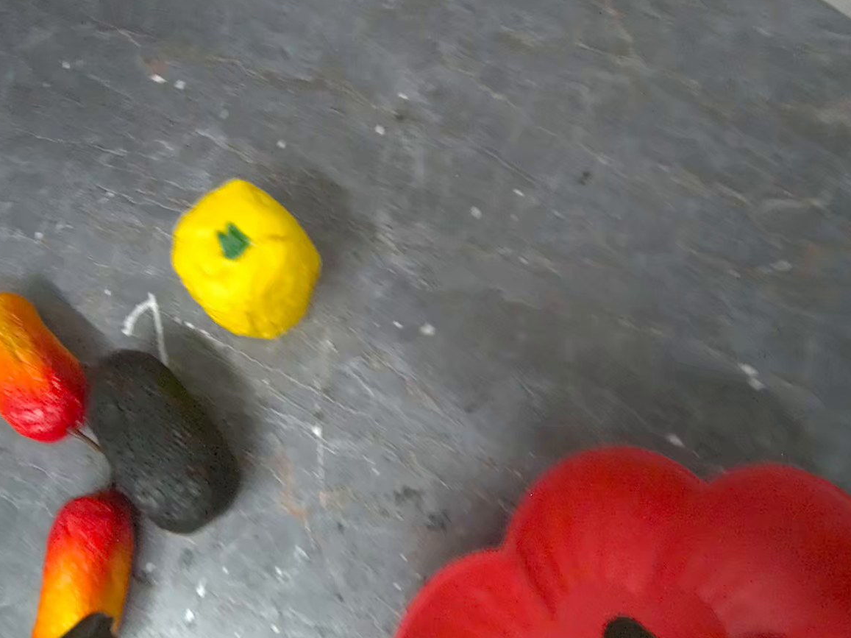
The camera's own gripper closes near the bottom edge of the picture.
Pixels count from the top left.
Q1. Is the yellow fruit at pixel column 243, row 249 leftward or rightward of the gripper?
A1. left

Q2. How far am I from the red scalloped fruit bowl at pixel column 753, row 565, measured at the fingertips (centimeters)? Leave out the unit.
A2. 22.0

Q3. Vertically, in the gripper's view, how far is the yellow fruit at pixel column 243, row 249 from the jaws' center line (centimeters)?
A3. up 2.7

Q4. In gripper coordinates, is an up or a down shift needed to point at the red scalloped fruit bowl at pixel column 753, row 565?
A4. down

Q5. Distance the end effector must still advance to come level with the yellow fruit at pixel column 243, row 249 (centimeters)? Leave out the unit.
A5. 15.3

